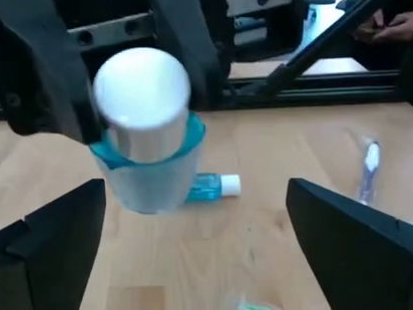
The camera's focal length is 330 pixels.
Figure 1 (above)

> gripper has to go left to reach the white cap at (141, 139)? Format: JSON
{"answer": true}
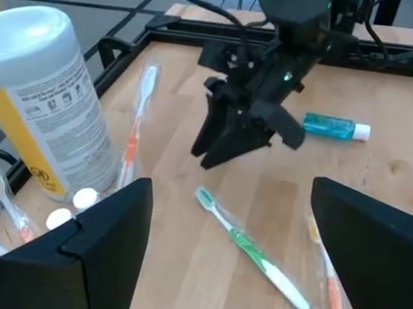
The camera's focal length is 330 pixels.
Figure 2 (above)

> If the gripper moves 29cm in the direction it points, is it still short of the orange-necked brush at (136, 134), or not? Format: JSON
{"answer": false}
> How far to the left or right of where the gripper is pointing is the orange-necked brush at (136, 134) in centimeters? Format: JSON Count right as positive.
{"right_cm": -7.9}
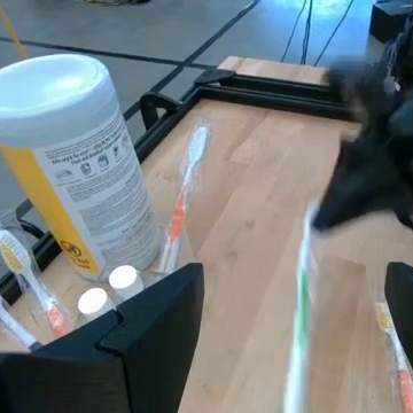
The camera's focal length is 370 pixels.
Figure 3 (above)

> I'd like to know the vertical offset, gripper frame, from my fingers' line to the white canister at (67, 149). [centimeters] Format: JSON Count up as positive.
{"up_cm": 0.1}
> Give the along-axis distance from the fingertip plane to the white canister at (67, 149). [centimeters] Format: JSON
{"answer_cm": 19.0}
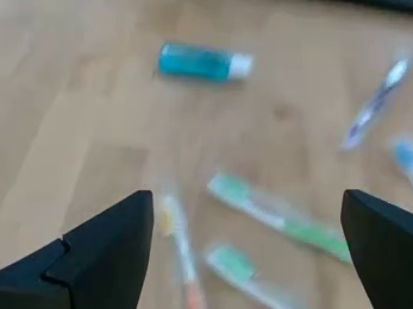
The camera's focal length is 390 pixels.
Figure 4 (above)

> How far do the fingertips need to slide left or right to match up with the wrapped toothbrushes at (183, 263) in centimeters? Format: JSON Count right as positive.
{"right_cm": -3.0}
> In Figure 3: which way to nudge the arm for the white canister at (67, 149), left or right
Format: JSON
{"answer": "left"}
